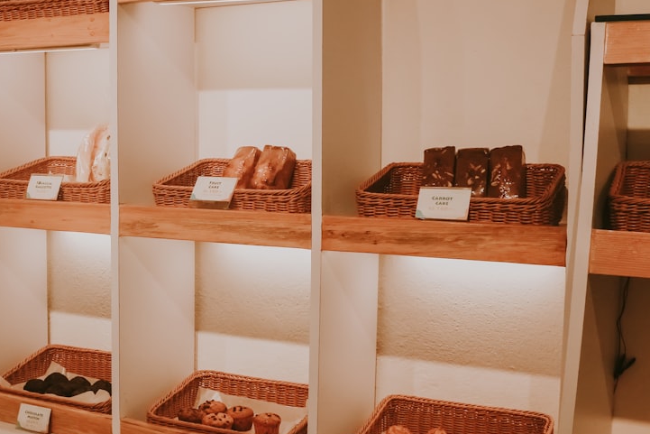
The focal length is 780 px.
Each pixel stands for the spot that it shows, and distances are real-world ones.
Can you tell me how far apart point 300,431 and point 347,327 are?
30cm

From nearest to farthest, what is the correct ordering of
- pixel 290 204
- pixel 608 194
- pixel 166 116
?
1. pixel 608 194
2. pixel 290 204
3. pixel 166 116

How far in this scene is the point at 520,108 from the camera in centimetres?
207

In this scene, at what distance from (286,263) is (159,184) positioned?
49cm

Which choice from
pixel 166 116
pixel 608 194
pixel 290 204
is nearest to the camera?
pixel 608 194

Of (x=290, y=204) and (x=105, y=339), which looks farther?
(x=105, y=339)

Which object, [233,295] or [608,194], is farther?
[233,295]

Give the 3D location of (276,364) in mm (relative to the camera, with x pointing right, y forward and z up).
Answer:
(-154, 2451, -466)

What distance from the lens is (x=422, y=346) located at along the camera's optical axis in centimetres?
221

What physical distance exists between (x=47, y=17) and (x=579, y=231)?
5.46 feet

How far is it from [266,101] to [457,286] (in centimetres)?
81

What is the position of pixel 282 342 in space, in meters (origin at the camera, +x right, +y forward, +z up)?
(-0.13, 2.44, -0.39)

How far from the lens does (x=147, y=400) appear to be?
231cm

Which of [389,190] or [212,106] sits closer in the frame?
[389,190]

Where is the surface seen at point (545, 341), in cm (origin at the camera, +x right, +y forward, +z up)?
(58, 206, -33)

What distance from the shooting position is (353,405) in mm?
2135

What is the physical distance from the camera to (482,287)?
213cm

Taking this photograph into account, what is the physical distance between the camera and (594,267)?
5.20ft

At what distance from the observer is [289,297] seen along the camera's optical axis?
2.42 m

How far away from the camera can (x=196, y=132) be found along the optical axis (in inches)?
99.5

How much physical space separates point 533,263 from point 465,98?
618mm

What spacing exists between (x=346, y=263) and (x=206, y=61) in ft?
2.88

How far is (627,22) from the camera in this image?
1540mm
